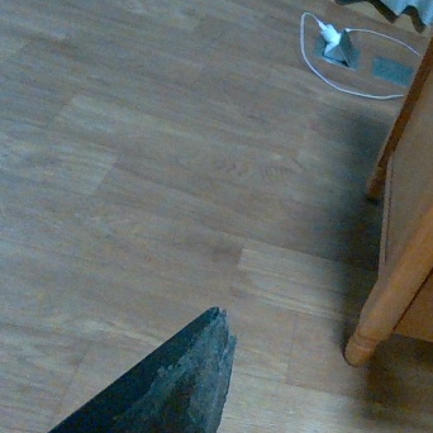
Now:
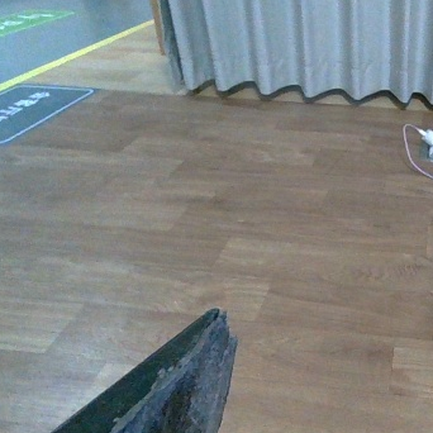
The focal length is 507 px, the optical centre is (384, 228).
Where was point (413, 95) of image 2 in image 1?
out of view
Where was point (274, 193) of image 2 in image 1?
[140, 52]
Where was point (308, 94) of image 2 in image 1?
out of view
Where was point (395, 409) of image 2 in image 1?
[231, 310]
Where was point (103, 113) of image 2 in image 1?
out of view
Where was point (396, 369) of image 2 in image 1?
[241, 270]
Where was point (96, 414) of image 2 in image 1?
on the gripper
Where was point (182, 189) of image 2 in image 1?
[22, 19]
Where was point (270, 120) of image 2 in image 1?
out of view
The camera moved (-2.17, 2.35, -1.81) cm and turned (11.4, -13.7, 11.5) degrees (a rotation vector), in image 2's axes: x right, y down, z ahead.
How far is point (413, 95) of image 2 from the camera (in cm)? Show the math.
In image 1: out of view, so can't triangulate
Depth by eye: about 174.6 cm
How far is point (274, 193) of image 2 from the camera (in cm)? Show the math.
In image 1: (140, 52)
Lens distortion: small
Without the rotation = (140, 52) rotated by (-11.4, 13.7, -11.5) degrees = (265, 202)
Disparity in x = 265 - 274 = -9 px, too small to triangulate
Depth by eye: about 122.2 cm
